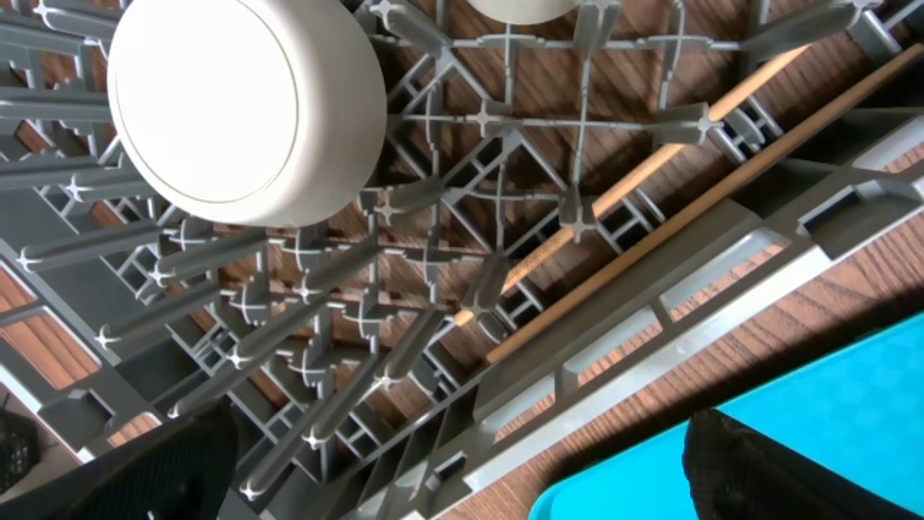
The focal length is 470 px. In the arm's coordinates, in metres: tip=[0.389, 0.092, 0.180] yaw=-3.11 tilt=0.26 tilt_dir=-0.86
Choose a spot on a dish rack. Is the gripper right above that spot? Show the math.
Dish rack: pixel (693, 332)
Going straight down, the gripper lands at: (514, 247)
Error right in the picture ≈ 0.069 m
Error up in the picture ≈ -0.008 m
Picture right, in the arm's axes = (cos(yaw), sin(yaw)) = (cos(-3.11), sin(-3.11)) = (-1.000, -0.032)
Picture up, in the arm's axes = (-sin(yaw), cos(yaw)) = (0.032, -1.000)
Move = error right · picture right + error up · picture up = 0.069 · (-1.000, -0.032) + (-0.008) · (0.032, -1.000) = (-0.069, 0.006) m
Goal = tip + move = (0.389, 0.092) + (-0.069, 0.006) = (0.320, 0.098) m
Length of the move = √((-0.069)² + 0.006²) = 0.069 m
Lined up (within 0.02 m)? 0.069 ≥ 0.02, so no
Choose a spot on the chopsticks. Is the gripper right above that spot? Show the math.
Chopsticks: pixel (650, 246)
Going straight down, the gripper lands at: (514, 247)
Error right in the picture ≈ 0.070 m
Error up in the picture ≈ 0.005 m
Picture right, in the arm's axes = (cos(yaw), sin(yaw)) = (cos(-3.11), sin(-3.11)) = (-1.000, -0.032)
Picture up, in the arm's axes = (-sin(yaw), cos(yaw)) = (0.032, -1.000)
Move = error right · picture right + error up · picture up = 0.070 · (-1.000, -0.032) + 0.005 · (0.032, -1.000) = (-0.070, -0.007) m
Goal = tip + move = (0.389, 0.092) + (-0.070, -0.007) = (0.319, 0.085) m
Length of the move = √((-0.070)² + (-0.007)²) = 0.070 m
Lined up (within 0.02 m)? 0.070 ≥ 0.02, so no
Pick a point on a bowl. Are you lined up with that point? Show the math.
Bowl: pixel (233, 107)
Going straight down, the gripper lands at: (514, 247)
Error right in the picture ≈ -0.106 m
Error up in the picture ≈ 0.067 m
Picture right, in the arm's axes = (cos(yaw), sin(yaw)) = (cos(-3.11), sin(-3.11)) = (-1.000, -0.032)
Picture up, in the arm's axes = (-sin(yaw), cos(yaw)) = (0.032, -1.000)
Move = error right · picture right + error up · picture up = -0.106 · (-1.000, -0.032) + 0.067 · (0.032, -1.000) = (0.108, -0.064) m
Goal = tip + move = (0.389, 0.092) + (0.108, -0.064) = (0.497, 0.028) m
Length of the move = √(0.108² + (-0.064)²) = 0.126 m
Lined up (within 0.02 m)? 0.126 ≥ 0.02, so no
